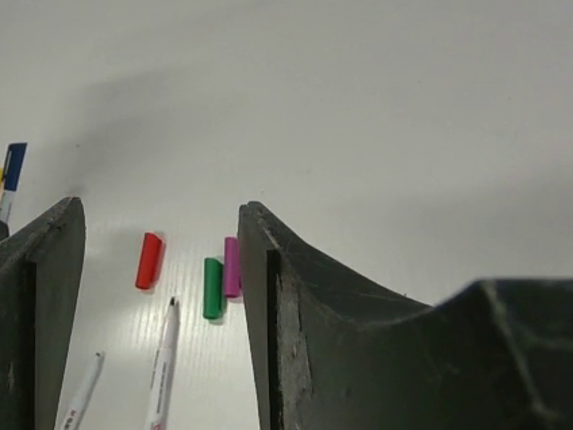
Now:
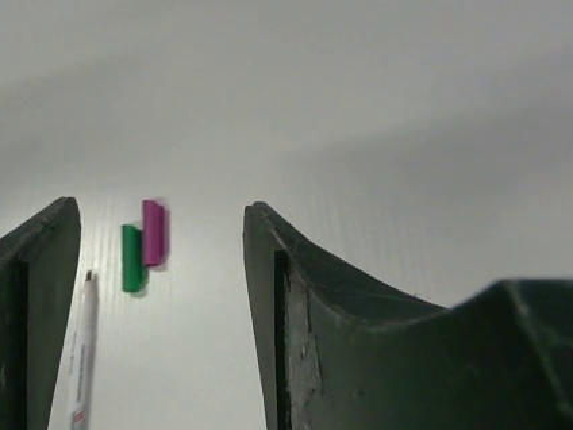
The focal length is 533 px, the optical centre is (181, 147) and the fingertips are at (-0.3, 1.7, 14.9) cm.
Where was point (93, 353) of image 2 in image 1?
[173, 370]
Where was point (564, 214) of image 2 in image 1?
out of view
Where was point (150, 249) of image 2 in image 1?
[230, 281]
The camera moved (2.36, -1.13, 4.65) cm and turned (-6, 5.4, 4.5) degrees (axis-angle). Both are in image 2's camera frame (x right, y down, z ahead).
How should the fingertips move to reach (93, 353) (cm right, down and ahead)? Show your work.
Match in image 1: (173, 370)
Lens distortion: small
Corrected for the turn = (173, 370) rotated by (6, -5.4, -4.5) degrees = (139, 310)
Parallax in x = 139 - 93 = 46 px
Pixels from centre = 139 - 181 = -42 px
Depth = (focal length * move right - pixels from centre * move ahead) / parallax = (533 * 2.36 - (-42) * 4.65) / 46 = (1257.88 - (-195.3)) / 46 = 1453.18 / 46 = 31.6 cm
Right of the camera = (x - centre x) * depth / focal length = (93 - 181) * 31.6 / 533 = -5.2 cm
Down from the camera = (y - centre y) * depth / focal length = (353 - 147) * 31.6 / 533 = 12.2 cm
From the fingertips = (right, down, depth) - fingertips = (-5.2, 12.2, 31.6) - (-0.3, 1.7, 14.9) = (-4.9, 10.5, 16.7) cm
Is that point where the fingertips would close? no
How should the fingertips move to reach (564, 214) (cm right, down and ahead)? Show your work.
Match in image 1: out of view, so can't triangulate
Estimated depth ~ 27.4 cm
Right of the camera ~ 19.9 cm
Down from the camera ~ 3.5 cm
From the fingertips = (right, down, depth) - fingertips = (19.9, 3.5, 27.4) - (-0.3, 1.7, 14.9) = (20.2, 1.8, 12.5) cm
Is that point where the fingertips would close? no
